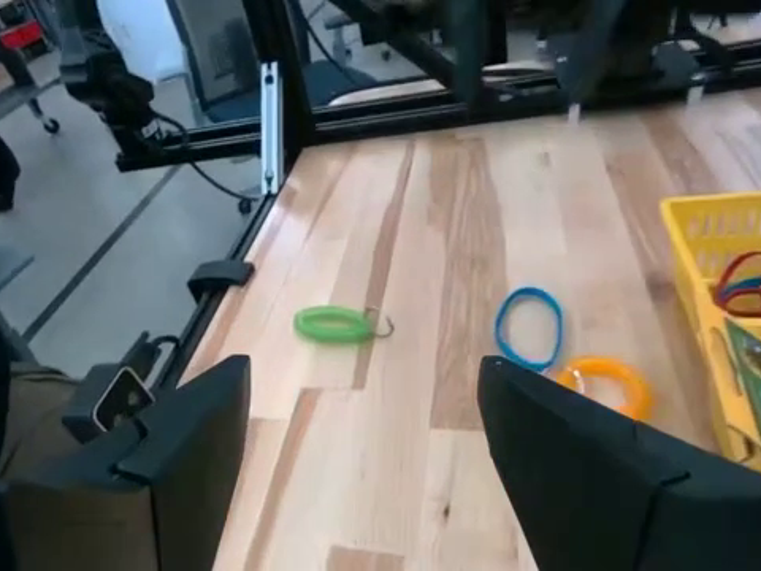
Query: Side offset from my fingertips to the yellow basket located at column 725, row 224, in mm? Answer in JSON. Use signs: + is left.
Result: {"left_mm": -237}
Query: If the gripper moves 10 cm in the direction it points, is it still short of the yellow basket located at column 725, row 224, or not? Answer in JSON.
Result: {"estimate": true}
